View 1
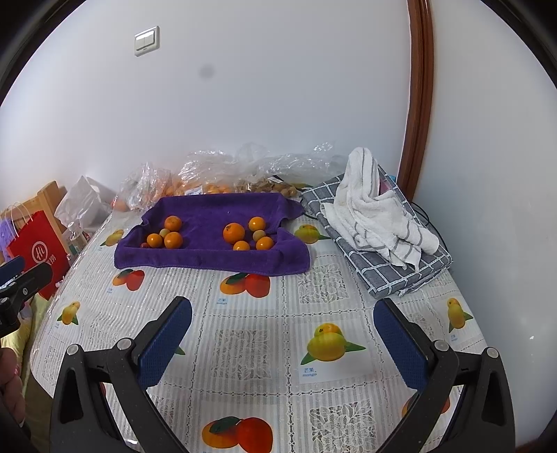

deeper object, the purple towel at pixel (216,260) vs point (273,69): Point (273,69)
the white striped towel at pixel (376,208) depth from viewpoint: 35.8 centimetres
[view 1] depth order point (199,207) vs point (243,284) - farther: Point (199,207)
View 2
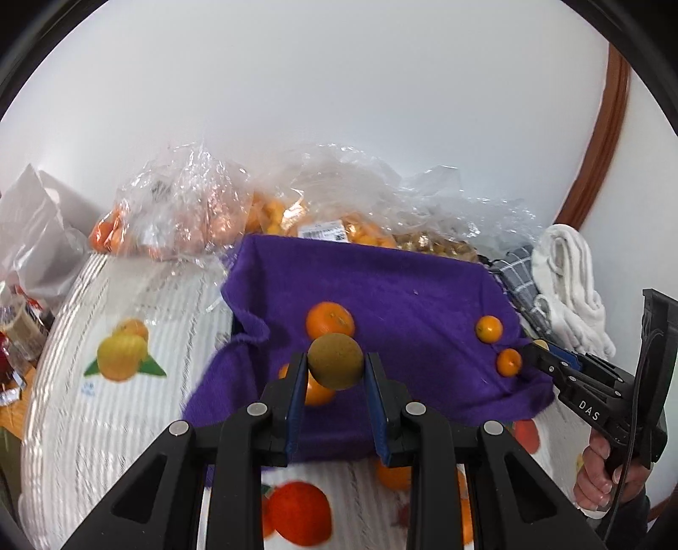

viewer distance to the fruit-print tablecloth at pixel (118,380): 15.0 centimetres
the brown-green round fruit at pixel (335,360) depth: 11.0 centimetres
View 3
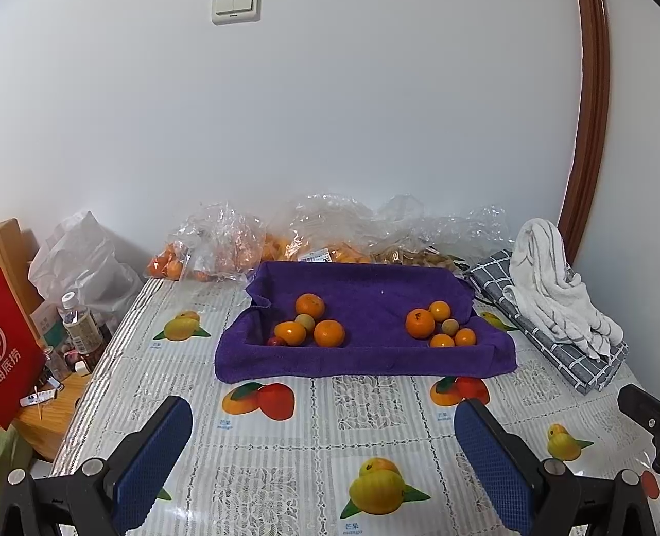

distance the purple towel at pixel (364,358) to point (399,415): 8.0 centimetres
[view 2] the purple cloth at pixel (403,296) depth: 29.8 centimetres
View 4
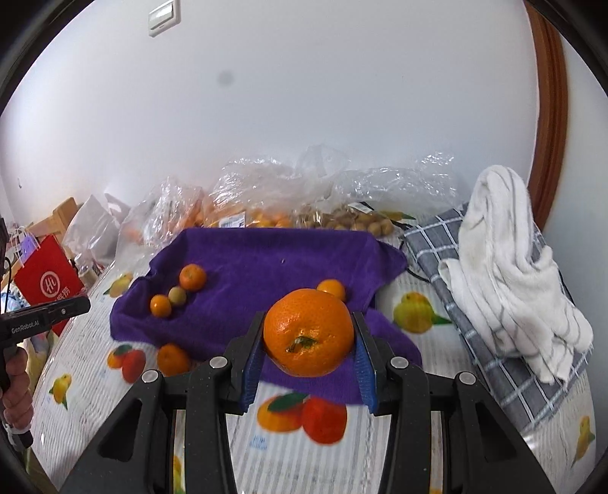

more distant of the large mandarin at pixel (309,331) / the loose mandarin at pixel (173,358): The loose mandarin
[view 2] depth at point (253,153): 31.4 centimetres
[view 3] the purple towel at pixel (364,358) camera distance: 36.1 centimetres
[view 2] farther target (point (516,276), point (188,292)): Point (516,276)
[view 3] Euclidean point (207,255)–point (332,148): 30.6 centimetres
